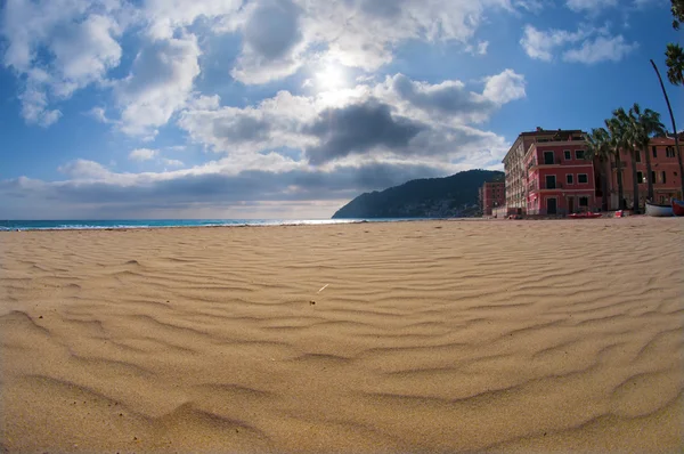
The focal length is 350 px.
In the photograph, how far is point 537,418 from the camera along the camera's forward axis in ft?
4.75

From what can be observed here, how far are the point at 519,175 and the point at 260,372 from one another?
59.4 metres

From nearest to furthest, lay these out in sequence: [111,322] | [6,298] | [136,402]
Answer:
[136,402]
[111,322]
[6,298]

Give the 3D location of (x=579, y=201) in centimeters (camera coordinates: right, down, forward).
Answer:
(2876, -310, 4181)

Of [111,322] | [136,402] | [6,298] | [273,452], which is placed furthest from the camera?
[6,298]

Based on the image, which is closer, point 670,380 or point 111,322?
point 670,380

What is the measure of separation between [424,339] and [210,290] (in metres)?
2.11

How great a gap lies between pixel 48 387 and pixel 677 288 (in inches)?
194

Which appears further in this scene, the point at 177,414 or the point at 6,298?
the point at 6,298

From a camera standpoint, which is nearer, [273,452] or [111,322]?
[273,452]

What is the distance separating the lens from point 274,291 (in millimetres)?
3215

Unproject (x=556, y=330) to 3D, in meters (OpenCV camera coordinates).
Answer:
(1.44, 0.69, 2.31)

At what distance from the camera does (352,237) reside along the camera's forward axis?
8.46 meters

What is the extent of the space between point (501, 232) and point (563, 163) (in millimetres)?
40102

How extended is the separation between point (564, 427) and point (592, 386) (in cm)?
42

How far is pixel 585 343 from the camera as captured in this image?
2.12 metres

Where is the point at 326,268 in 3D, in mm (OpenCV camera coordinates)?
(-190, 515, 4277)

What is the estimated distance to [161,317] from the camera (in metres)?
2.55

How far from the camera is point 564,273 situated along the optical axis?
3902mm

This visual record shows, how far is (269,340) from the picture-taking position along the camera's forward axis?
214cm

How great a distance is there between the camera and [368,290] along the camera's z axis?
10.6 feet

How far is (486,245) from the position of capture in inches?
245

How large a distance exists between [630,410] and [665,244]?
6518 millimetres
